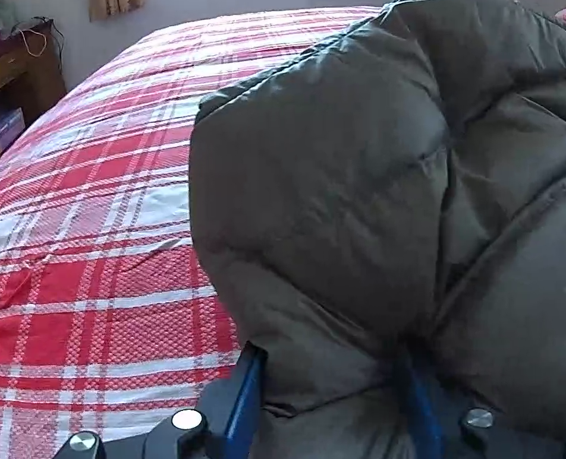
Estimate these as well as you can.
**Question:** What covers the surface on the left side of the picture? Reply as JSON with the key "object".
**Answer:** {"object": "red and white plaid cloth"}

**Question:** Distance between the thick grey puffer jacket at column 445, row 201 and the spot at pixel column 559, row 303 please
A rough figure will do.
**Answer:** 4cm

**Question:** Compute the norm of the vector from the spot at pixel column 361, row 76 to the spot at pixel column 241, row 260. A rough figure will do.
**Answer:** 7cm

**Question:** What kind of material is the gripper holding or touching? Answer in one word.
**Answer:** Fabric

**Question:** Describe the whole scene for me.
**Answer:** A dark grey-brown padded piece of fabric, which looks like a garment, is bunched up at the gripper's dark fingers. Behind it is a wide surface covered with a red and white plaid cloth. A grey wall and part of some dark wooden furniture can be seen in the background.

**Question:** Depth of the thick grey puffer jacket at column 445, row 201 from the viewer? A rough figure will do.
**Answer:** 10cm

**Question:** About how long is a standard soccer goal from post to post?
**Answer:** A standard full-size soccer goal is about 7.32 metres (24 feet) wide between the posts.

